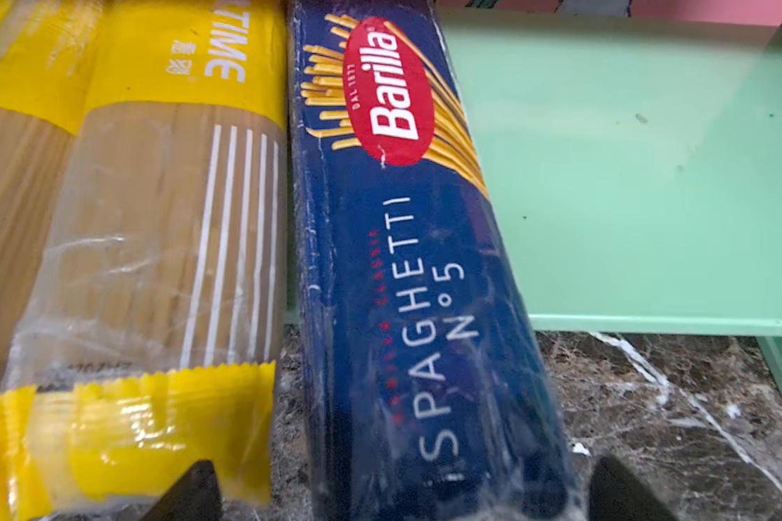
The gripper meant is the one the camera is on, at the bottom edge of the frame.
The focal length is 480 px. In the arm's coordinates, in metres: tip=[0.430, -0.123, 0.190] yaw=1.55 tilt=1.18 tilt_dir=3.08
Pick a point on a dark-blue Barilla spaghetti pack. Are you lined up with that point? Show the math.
Dark-blue Barilla spaghetti pack: pixel (398, 280)
Going straight down, the gripper lands at: (394, 501)
Error right in the picture: about 0.001 m
Error up in the picture: about 0.049 m
Picture right, in the arm's axes = (cos(yaw), sin(yaw)) = (cos(1.55), sin(1.55)) = (0.021, 1.000)
Picture up, in the arm's axes = (-sin(yaw), cos(yaw)) = (-1.000, 0.021)
Move = error right * picture right + error up * picture up = 0.001 * (0.021, 1.000) + 0.049 * (-1.000, 0.021) = (-0.049, 0.002) m
New position = tip + move = (0.430, -0.123) + (-0.049, 0.002) = (0.381, -0.121) m
Distance to move = sqrt((-0.049)^2 + 0.002^2) = 0.049 m
Lined up (within 0.02 m)? 0.049 >= 0.02, so no
